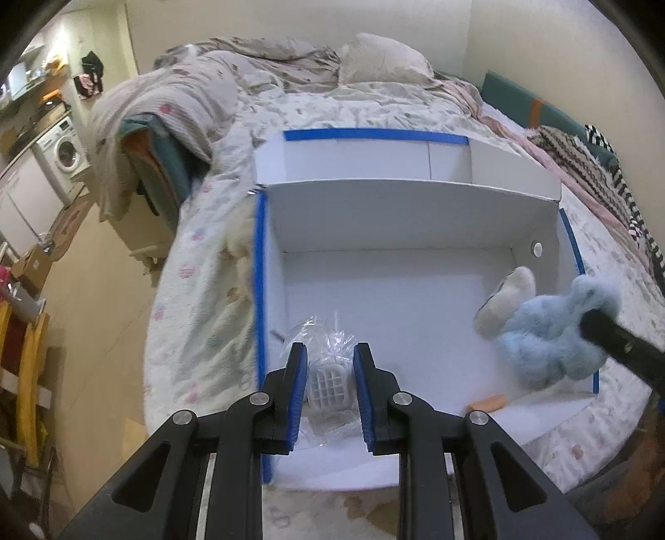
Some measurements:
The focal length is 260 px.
**Question:** ok so the spot at pixel (444, 164) and the spot at pixel (484, 253), which one is further away from the camera in this shot
**Answer:** spot at pixel (444, 164)

**Question:** Find the bed. Give the pixel, then the depth in centimetres.
**Answer:** (200, 266), 33 cm

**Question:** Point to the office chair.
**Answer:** No office chair in this image

**Question:** Do you think the box located at (395, 220) or the spot at pixel (315, 136) is closer to the camera?
**Answer:** box located at (395, 220)

